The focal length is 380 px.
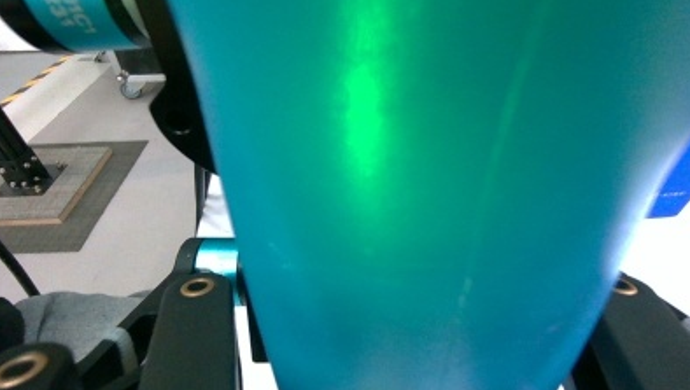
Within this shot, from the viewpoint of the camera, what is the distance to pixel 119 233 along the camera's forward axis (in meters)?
1.20

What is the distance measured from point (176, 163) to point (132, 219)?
316mm

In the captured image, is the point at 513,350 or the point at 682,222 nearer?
the point at 513,350

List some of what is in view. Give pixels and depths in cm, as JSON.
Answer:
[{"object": "bottle", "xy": [428, 188], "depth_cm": 4.1}]

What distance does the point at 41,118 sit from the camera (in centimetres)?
179.3

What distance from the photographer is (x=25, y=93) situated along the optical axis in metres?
2.01

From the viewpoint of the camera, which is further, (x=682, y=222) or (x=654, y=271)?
(x=682, y=222)

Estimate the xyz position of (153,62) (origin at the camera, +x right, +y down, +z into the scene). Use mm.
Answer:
(-958, -666, 1886)

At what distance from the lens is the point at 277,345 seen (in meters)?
0.06

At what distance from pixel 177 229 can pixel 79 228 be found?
1.072ft

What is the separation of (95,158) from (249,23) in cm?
176.2

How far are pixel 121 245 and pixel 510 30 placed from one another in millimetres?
1328

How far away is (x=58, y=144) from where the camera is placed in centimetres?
159.9

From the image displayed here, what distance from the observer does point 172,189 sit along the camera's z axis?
1361 mm

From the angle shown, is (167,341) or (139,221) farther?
(139,221)

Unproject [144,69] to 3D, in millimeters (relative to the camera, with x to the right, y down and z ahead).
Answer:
(-1011, -636, 1903)

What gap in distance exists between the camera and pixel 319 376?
6.3cm

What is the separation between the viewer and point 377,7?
0.107 ft
